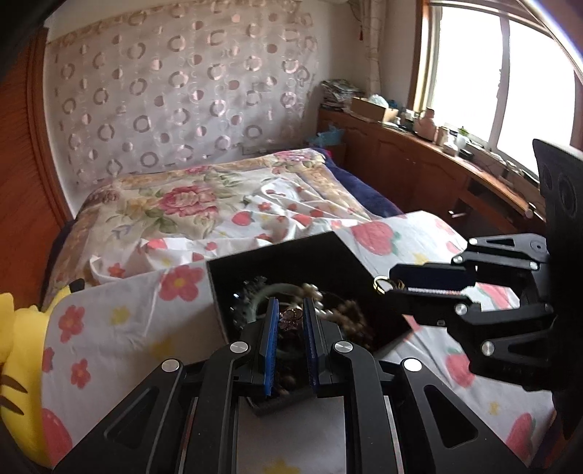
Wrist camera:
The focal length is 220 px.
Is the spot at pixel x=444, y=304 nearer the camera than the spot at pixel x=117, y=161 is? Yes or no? yes
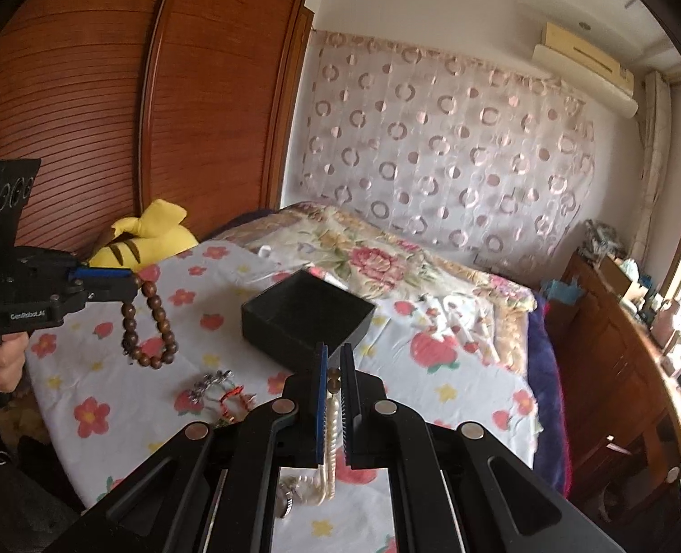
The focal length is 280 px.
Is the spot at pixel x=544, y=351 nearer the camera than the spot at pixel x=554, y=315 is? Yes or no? yes
